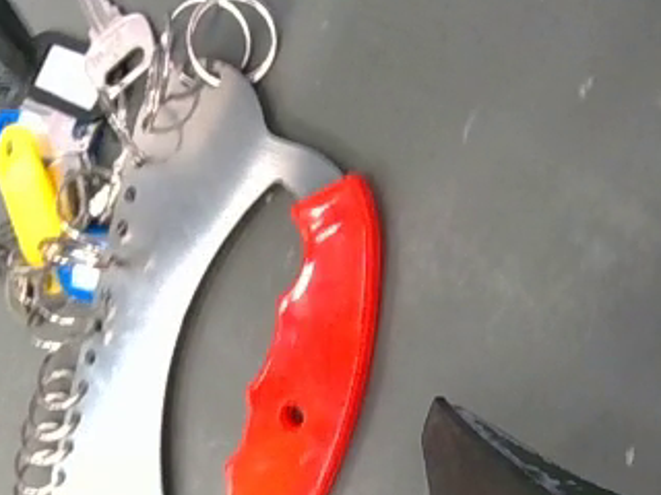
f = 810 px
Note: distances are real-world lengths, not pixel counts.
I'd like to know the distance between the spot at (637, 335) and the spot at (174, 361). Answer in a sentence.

The direct distance between the spot at (637, 335) and the spot at (174, 361) works out to 12.0cm.

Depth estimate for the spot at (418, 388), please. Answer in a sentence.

Along the camera's viewing axis, the spot at (418, 388) is 18.6cm out.

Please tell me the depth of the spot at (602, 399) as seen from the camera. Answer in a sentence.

In this image, the depth of the spot at (602, 399) is roughly 16.5cm.

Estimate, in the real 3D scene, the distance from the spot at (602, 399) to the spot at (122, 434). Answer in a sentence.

The actual distance between the spot at (602, 399) and the spot at (122, 434) is close to 13.3cm.

